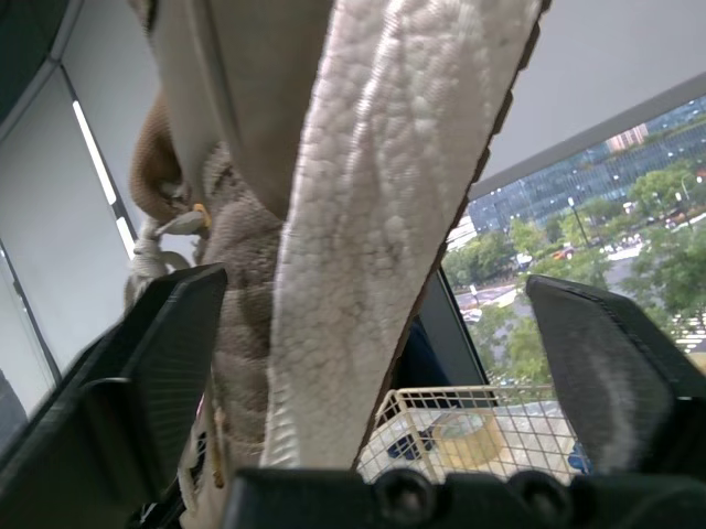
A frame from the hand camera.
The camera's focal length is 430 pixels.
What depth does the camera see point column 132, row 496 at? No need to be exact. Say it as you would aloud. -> Seven centimetres.
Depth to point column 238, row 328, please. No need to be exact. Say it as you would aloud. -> Twelve centimetres.
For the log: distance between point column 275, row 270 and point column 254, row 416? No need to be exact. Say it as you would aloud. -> Four centimetres.
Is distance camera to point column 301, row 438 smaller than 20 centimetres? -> Yes.
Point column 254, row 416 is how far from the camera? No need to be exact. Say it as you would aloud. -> Twelve centimetres.
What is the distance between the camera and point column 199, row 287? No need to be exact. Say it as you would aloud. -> Nine centimetres.
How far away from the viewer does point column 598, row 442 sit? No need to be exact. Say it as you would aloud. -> Eight centimetres.
